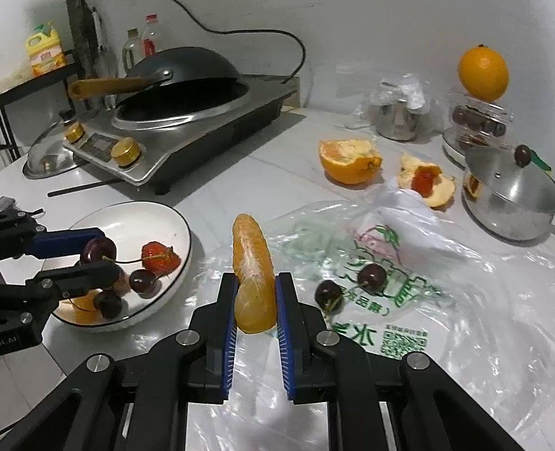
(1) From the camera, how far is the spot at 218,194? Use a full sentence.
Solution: From the lens, the spot at 218,194 is about 413 millimeters away.
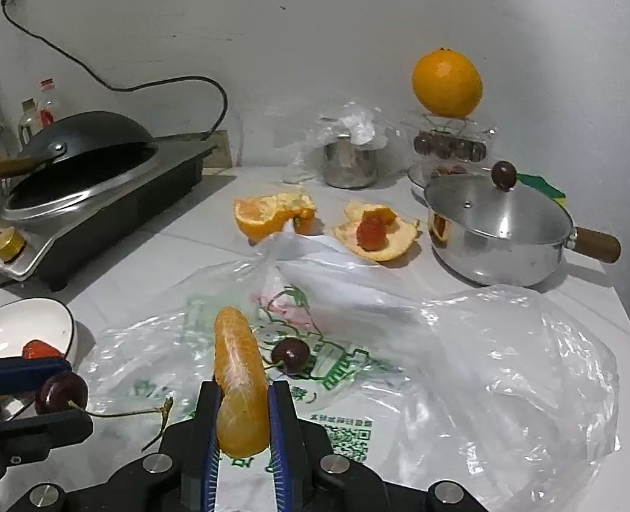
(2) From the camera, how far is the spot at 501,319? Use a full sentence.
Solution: From the lens, the spot at 501,319 is about 174 millimeters away.
